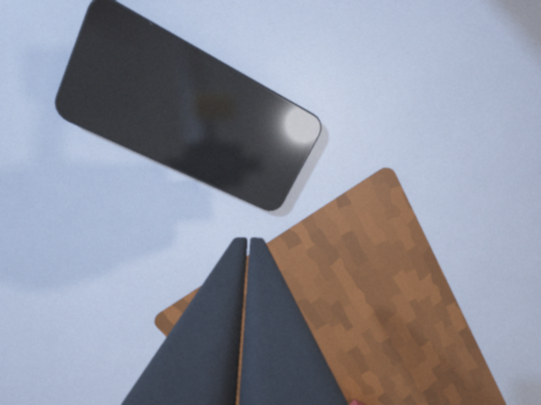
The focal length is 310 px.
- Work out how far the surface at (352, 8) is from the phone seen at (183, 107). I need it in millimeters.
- Straight line: 121 mm.
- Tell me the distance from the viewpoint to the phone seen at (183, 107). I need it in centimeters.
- I'd say 18.6 cm.
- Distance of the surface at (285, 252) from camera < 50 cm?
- Yes
